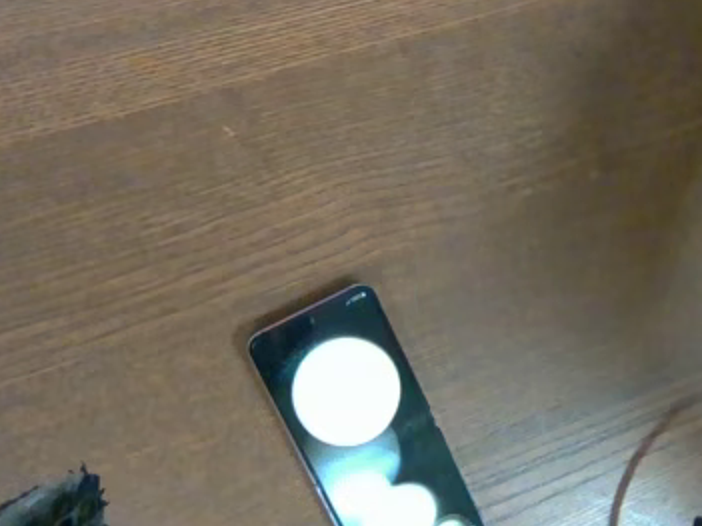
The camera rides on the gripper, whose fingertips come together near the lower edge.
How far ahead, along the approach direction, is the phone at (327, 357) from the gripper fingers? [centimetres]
21.3
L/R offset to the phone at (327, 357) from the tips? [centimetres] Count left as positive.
4.5
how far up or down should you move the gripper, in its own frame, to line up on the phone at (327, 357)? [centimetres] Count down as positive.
10.4
